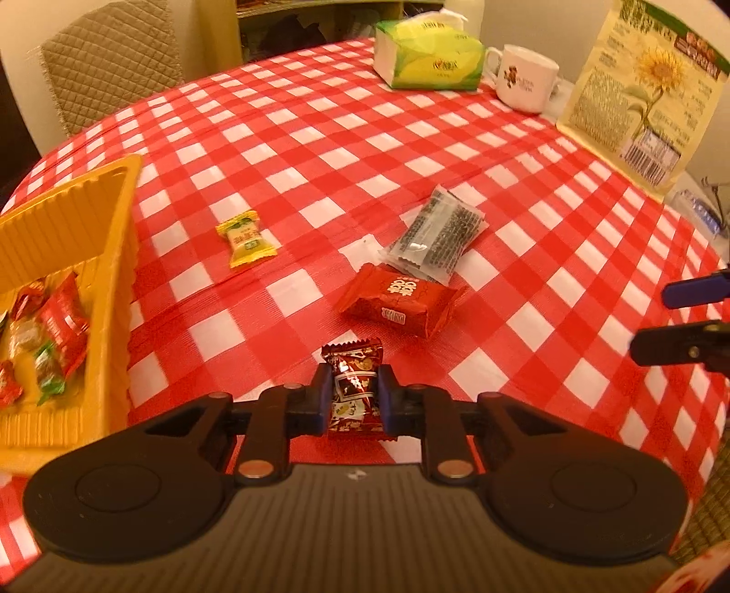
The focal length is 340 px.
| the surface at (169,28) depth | 67 cm |
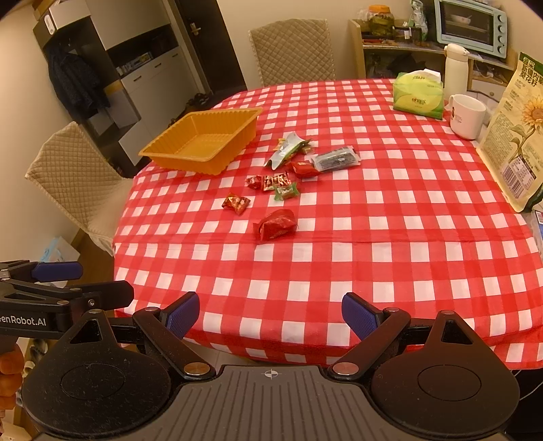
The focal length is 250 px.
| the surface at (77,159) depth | 107 cm |
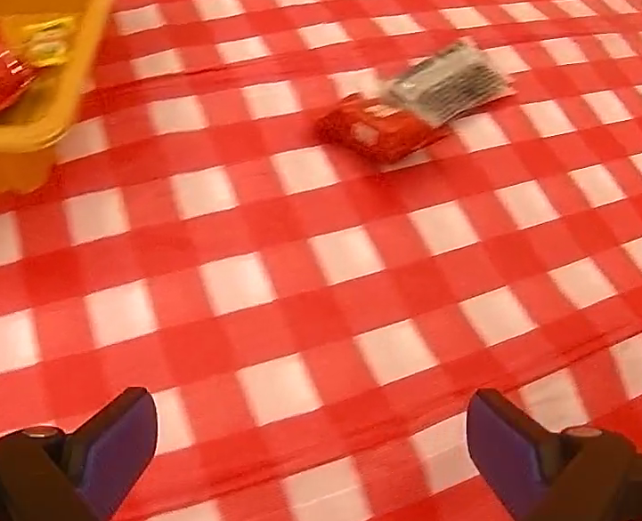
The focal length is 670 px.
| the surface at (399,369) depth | 29 cm |
